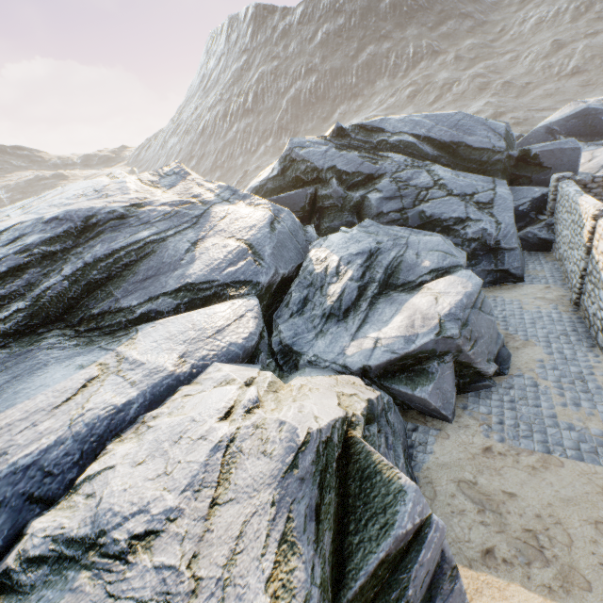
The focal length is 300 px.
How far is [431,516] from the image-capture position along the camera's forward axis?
11.4 ft

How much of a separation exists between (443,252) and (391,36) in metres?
87.9

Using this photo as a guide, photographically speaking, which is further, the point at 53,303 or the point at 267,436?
the point at 53,303

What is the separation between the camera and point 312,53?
251ft

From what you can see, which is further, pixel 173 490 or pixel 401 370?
pixel 401 370

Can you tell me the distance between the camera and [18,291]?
27.8ft

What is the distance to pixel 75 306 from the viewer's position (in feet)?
28.8

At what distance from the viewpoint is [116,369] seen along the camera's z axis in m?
6.36

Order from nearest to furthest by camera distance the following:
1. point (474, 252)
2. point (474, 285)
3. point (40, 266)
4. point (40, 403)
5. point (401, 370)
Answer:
1. point (40, 403)
2. point (401, 370)
3. point (474, 285)
4. point (40, 266)
5. point (474, 252)

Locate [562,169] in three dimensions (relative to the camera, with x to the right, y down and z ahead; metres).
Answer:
(13.01, -6.59, 15.00)

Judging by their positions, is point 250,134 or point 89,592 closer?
point 89,592

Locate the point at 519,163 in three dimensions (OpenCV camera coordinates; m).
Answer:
(11.07, -7.00, 15.30)

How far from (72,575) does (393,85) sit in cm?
8313

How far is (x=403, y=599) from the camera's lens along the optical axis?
10.4 feet

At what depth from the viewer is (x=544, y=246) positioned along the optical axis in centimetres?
1413

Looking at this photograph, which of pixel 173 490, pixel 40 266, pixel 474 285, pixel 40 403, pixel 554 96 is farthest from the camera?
pixel 554 96

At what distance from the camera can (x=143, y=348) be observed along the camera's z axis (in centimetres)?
683

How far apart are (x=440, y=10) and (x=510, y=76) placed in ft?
123

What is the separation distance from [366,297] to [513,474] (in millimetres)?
5166

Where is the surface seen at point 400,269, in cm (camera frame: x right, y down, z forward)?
(319, -101, 969)

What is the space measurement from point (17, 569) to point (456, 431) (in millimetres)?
7792

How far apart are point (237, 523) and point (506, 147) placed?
62.9 feet

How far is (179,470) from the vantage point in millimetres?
3715
